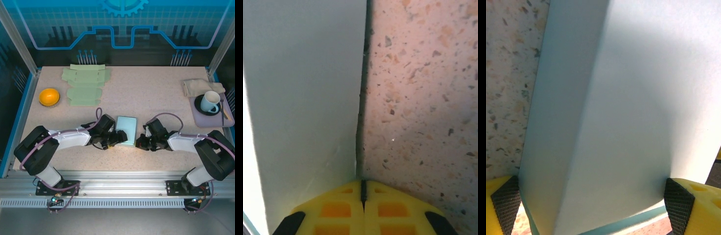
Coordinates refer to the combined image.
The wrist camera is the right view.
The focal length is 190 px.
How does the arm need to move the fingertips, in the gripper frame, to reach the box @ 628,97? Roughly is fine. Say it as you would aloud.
Right: one centimetre, up: five centimetres, back: one centimetre.
